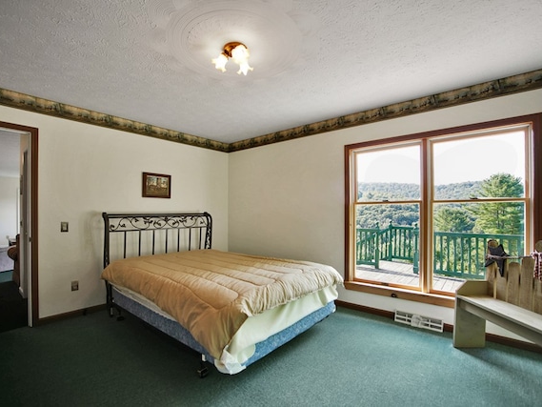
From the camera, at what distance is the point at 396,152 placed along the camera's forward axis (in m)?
3.28

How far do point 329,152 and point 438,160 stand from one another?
1287mm

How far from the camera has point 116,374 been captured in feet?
6.50

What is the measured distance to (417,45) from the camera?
6.51 feet

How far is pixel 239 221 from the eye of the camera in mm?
4730

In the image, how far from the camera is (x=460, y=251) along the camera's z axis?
2.94 metres

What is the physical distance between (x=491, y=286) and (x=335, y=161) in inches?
82.9

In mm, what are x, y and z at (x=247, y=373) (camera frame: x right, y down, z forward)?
(-195, 1358, 2048)

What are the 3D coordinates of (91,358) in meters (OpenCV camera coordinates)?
(-1.57, 1.36, 2.18)

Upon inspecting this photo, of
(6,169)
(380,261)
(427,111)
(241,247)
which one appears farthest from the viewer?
(6,169)

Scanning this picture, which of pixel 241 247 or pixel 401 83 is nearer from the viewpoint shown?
pixel 401 83

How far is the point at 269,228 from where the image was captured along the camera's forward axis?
4.28 m

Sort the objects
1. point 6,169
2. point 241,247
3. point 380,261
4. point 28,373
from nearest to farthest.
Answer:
point 28,373 → point 380,261 → point 241,247 → point 6,169

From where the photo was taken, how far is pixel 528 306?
2.28m

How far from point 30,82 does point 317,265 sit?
11.4ft

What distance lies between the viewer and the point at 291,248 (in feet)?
13.0

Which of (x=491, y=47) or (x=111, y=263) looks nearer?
(x=491, y=47)

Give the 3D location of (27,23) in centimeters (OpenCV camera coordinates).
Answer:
(-162, -119, 163)

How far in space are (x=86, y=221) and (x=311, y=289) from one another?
2882 mm

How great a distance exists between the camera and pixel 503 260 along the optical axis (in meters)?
2.46

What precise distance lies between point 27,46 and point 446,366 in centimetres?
417

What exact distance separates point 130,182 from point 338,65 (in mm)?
3057

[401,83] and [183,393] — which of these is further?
[401,83]
